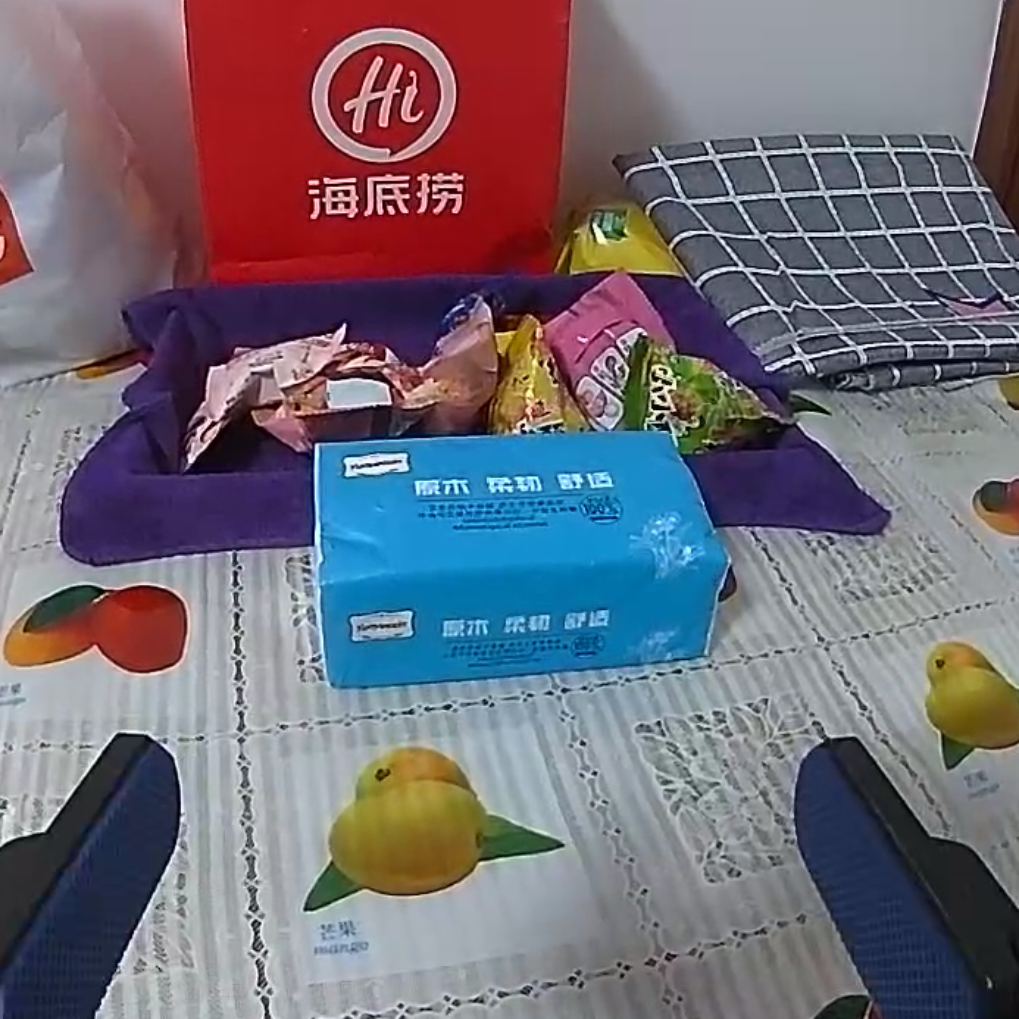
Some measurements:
| the blue tissue pack @ (499, 555) tip-to-tip length | 6.0 in. |
| width (the blue tissue pack @ (499, 555)) | 3.9 in. |
| farther from camera (the grey checked cloth @ (866, 263) vs the blue tissue pack @ (499, 555)) | The grey checked cloth. |
| range to the red paper bag @ (375, 58) | 18.7 in. |
| Distance (the purple cloth @ (131, 502), the grey checked cloth @ (866, 263)) | 20.9 in. |
